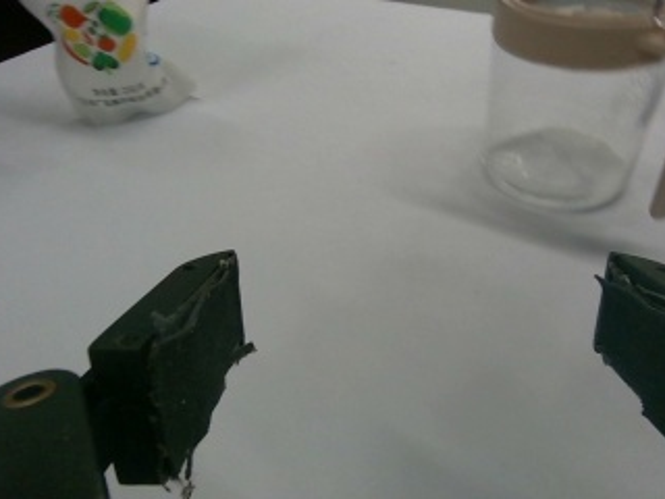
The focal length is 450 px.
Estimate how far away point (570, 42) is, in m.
0.173
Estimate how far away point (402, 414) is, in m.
0.164
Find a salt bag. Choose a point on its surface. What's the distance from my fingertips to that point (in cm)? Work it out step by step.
Where the fingertips would meet: at (415, 275), depth ≈ 11.2 cm
Salt bag: at (121, 84), depth ≈ 30.3 cm
Ahead = object depth - fingertip depth = 30.3 - 11.2 = 19.1 cm
Right of the fingertips ≈ -18.3 cm
Down from the fingertips ≈ -11.8 cm
Straight-line distance = √(ahead² + right² + down²) = √(19.1² + (-18.3)² + (-11.8)²) = 29.0 cm
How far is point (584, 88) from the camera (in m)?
0.193
